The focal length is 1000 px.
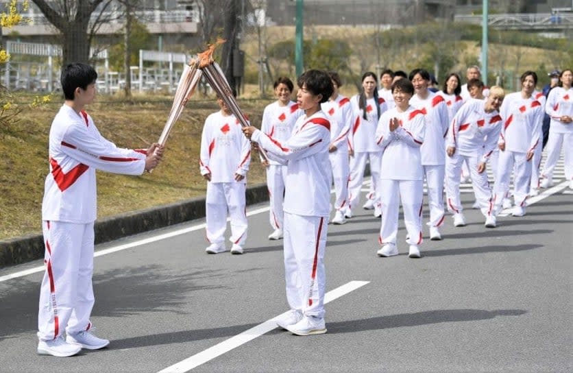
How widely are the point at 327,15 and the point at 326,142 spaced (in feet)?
201

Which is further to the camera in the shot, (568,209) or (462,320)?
(568,209)

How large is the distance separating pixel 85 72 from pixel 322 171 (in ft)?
5.95

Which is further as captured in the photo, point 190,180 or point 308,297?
point 190,180

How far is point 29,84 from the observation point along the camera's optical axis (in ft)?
83.3

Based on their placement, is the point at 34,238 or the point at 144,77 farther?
the point at 144,77

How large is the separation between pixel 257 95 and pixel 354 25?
3271 centimetres

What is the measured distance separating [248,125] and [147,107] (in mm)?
12997

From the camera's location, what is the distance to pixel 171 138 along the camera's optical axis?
17719 mm

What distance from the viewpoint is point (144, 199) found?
13.2 m

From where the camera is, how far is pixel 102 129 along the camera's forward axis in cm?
1638

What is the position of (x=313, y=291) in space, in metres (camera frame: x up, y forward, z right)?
(-0.72, 6.83, 0.19)

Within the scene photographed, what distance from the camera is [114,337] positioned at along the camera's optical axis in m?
6.69

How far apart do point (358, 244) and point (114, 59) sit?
2475cm

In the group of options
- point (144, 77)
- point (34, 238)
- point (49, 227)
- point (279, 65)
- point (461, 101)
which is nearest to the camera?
point (49, 227)

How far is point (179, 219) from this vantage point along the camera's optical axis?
12781mm

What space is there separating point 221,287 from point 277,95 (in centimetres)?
295

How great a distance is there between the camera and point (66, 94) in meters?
6.30

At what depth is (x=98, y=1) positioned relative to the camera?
62.0 feet

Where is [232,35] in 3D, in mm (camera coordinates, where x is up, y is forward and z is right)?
(3501, 23078, -1246)

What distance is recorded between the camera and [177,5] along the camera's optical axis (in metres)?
28.2

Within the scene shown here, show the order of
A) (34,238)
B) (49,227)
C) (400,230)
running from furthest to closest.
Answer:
(400,230)
(34,238)
(49,227)

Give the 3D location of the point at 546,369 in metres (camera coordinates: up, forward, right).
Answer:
(-1.08, 5.87, 1.53)
